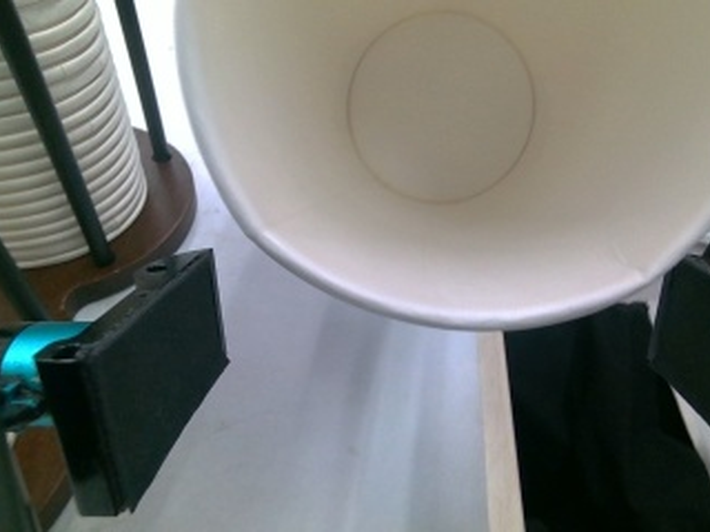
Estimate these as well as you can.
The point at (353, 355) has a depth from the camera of 7.3 in.
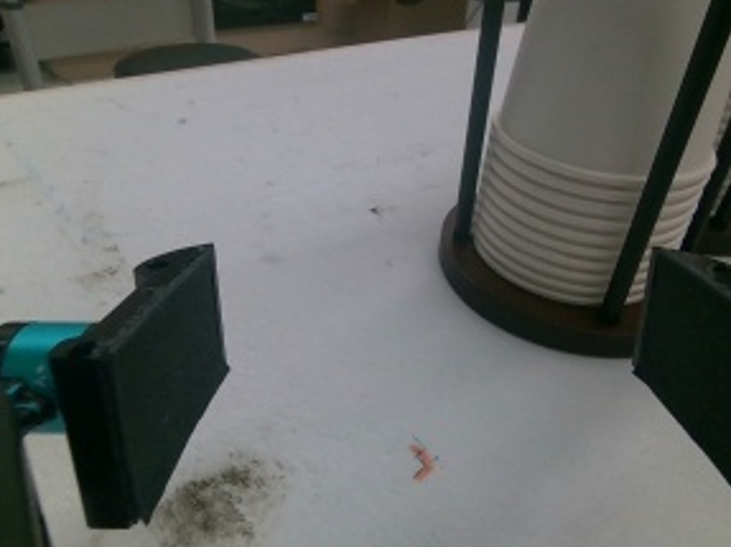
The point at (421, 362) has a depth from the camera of 7.2 in.
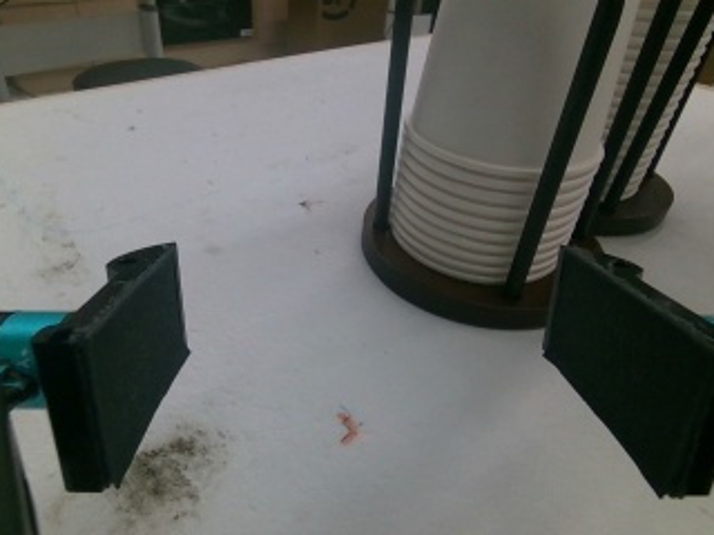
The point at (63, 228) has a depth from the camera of 8.7 in.
